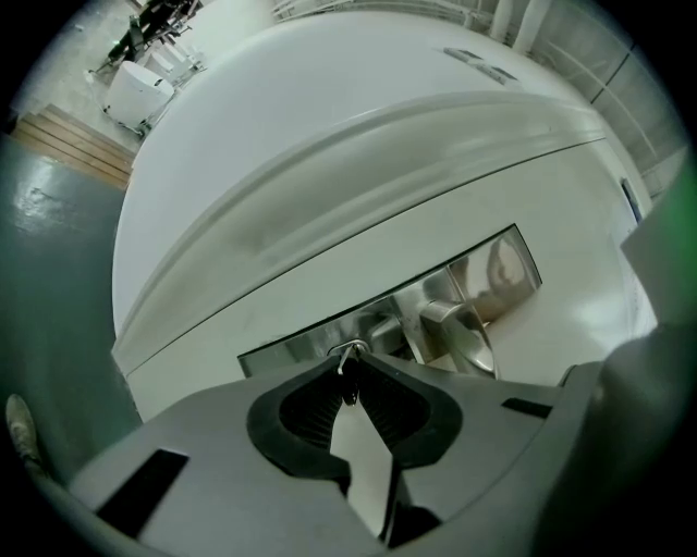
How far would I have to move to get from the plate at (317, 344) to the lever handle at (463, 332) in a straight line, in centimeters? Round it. About 11 centimeters
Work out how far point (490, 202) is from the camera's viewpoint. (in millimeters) About 128 millimeters
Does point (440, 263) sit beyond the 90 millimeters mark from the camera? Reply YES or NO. YES
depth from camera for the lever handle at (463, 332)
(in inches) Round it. About 3 inches
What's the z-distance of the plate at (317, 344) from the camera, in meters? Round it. About 0.14 meters
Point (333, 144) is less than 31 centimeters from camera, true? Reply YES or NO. YES
